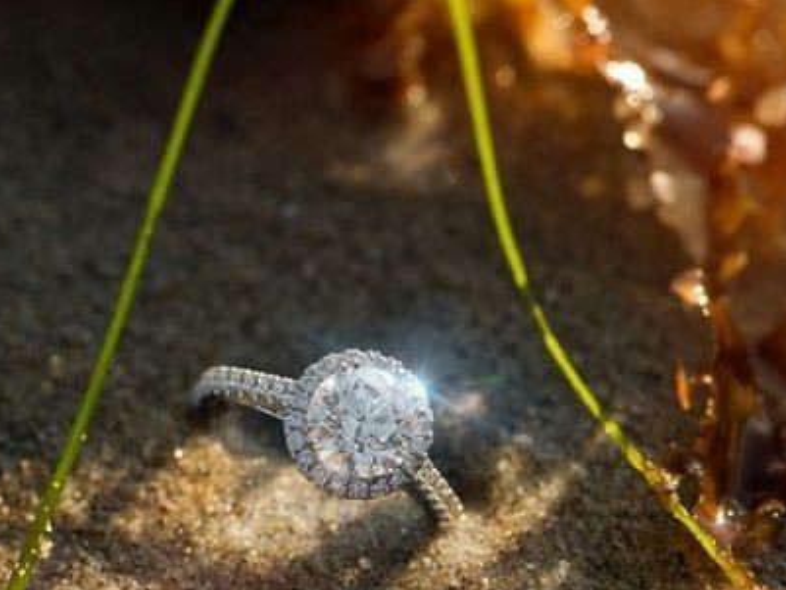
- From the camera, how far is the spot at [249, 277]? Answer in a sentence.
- The spot at [249, 277] lies at roughly 18.8 cm from the camera.
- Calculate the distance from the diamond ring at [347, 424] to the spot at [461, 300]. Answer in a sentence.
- The real-world distance between the diamond ring at [347, 424] and the spot at [461, 300] is approximately 2.6 cm.
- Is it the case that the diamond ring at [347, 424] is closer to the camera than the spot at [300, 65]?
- yep
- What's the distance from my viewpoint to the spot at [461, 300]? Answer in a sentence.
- Along the camera's viewing axis, the spot at [461, 300] is 18.6 cm out.
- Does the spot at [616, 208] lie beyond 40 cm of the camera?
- nope
